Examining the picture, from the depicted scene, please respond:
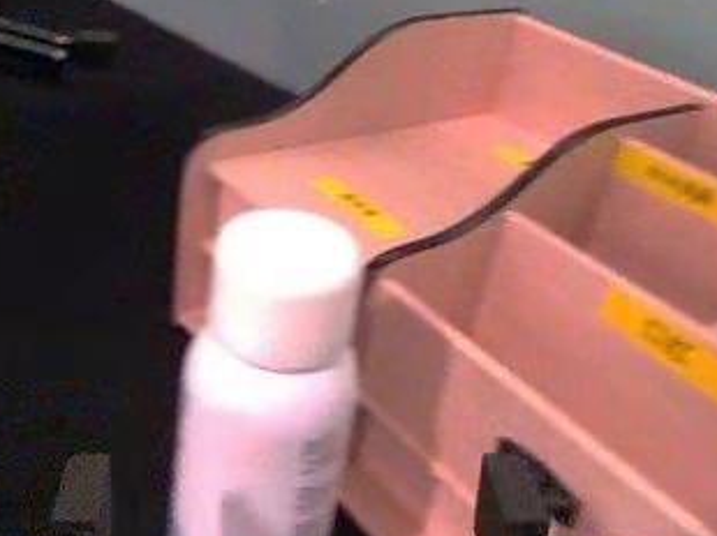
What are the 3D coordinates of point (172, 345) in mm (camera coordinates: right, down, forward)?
(-84, 35, 406)

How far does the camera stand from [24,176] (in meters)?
0.511

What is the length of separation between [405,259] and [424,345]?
0.107 ft

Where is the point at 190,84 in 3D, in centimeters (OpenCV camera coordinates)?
(-12.8, -14.0, 67.8)

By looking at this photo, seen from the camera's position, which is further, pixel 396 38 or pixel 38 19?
pixel 38 19

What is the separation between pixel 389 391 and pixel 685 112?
0.174 m

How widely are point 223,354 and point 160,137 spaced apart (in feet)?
1.313

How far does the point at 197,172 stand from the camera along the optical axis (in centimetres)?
37.8

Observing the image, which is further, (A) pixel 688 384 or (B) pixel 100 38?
(B) pixel 100 38

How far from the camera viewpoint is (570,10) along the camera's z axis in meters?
0.517

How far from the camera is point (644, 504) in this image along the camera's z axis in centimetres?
24.5

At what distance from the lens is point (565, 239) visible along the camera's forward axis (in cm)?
37.3

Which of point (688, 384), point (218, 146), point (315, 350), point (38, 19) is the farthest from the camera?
point (38, 19)

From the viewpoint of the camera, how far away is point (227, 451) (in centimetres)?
22.1

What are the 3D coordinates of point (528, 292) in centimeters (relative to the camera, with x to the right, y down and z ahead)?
(6.0, 0.8, 33.6)

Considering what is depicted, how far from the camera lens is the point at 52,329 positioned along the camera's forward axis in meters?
0.399

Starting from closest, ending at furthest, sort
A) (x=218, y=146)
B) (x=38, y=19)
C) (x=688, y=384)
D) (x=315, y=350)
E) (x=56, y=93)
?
(x=315, y=350) < (x=688, y=384) < (x=218, y=146) < (x=56, y=93) < (x=38, y=19)

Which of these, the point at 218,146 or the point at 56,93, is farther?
the point at 56,93

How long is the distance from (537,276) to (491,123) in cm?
15.7

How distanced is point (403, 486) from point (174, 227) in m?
0.219

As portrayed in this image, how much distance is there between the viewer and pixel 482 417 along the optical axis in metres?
0.285

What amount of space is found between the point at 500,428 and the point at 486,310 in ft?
0.270

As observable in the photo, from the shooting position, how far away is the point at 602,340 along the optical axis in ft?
1.033
